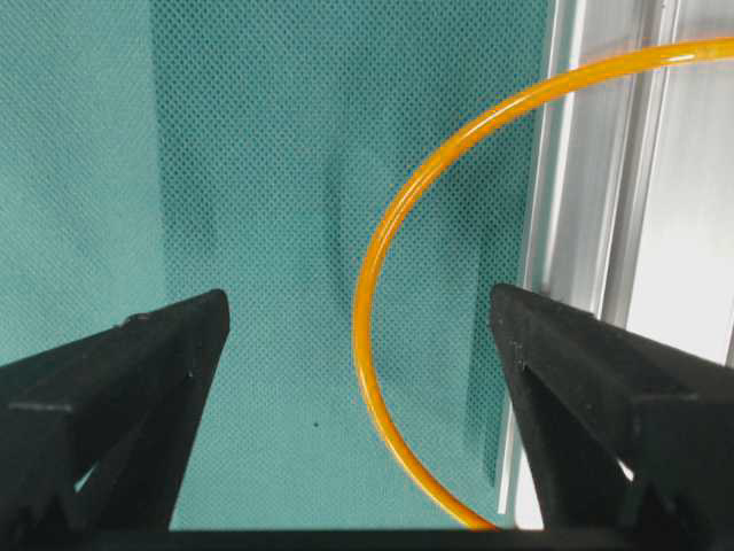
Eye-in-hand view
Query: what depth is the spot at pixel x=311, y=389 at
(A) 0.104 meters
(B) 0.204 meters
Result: B
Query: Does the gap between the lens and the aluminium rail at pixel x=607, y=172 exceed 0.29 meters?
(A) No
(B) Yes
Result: A
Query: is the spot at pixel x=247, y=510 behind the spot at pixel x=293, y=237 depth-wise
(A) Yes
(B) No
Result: A
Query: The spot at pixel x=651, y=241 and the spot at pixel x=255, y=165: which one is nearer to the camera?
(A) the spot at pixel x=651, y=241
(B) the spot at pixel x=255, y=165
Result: A
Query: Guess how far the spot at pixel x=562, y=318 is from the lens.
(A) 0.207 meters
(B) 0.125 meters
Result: B
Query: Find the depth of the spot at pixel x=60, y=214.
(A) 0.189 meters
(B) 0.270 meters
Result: A
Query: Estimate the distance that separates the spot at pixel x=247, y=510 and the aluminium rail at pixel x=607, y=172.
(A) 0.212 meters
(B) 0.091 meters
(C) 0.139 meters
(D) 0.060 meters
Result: C
